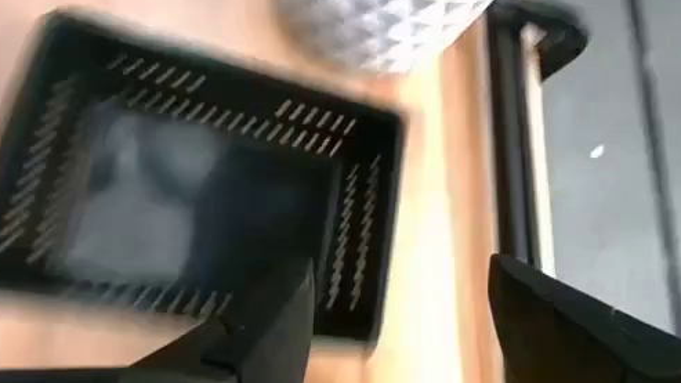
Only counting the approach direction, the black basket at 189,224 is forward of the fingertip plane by 0.114 m.
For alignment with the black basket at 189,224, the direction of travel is left.
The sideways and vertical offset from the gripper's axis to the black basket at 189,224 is 0.100 m to the left and 0.038 m down.
